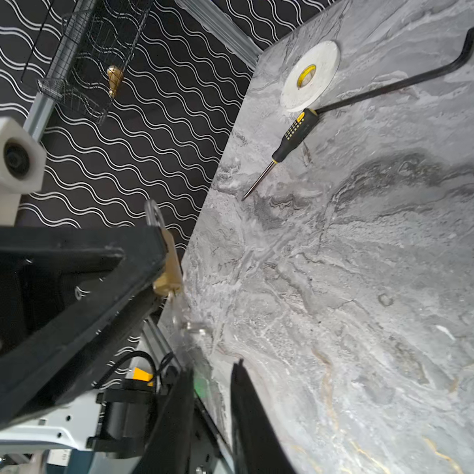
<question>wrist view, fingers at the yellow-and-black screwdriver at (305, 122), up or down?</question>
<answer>Up</answer>
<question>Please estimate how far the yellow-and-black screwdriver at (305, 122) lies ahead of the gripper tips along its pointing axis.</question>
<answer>About 0.381 meters</answer>
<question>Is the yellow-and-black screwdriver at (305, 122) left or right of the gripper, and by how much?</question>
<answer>0.152 meters to the right</answer>
